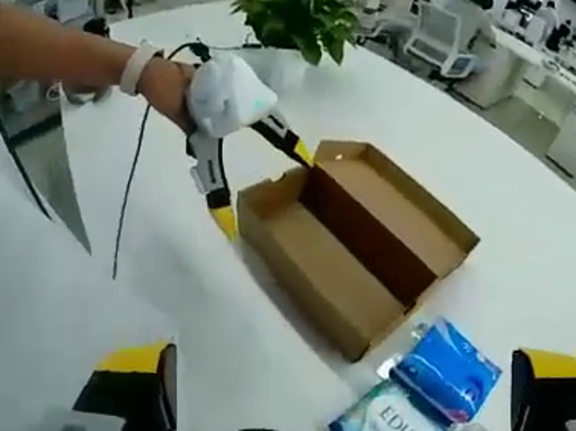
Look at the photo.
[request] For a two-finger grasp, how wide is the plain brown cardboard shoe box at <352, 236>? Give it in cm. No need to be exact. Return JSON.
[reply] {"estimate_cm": 30}
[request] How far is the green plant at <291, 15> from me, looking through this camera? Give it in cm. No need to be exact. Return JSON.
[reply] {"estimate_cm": 73}
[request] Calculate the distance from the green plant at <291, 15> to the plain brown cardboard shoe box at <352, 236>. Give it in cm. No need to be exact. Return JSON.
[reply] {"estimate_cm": 60}
